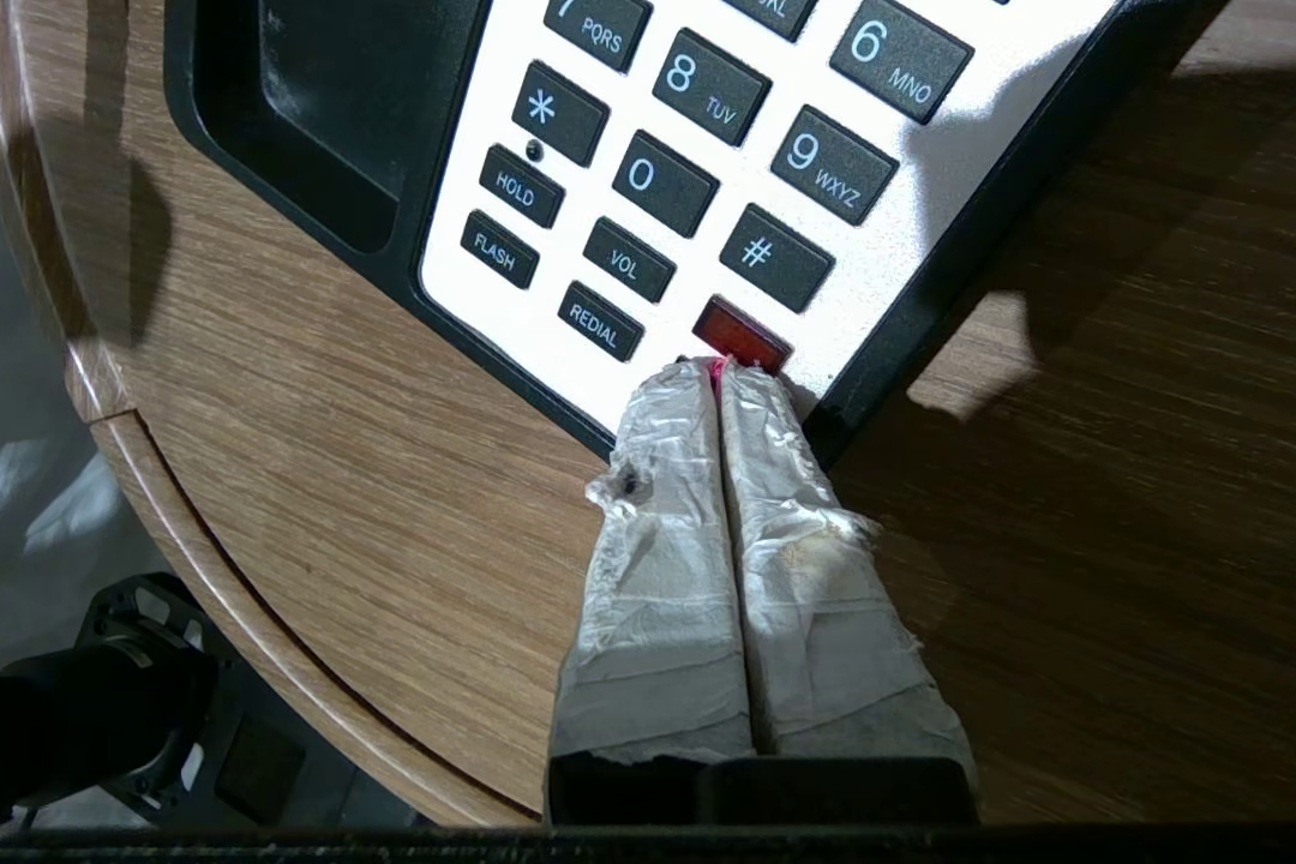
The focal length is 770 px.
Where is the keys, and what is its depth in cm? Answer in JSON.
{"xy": [666, 180], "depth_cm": 11.1}
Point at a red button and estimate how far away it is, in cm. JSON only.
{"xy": [739, 334], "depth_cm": 11.6}
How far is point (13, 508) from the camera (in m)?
0.554
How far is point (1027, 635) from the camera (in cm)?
13.8
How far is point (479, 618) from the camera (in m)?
0.197
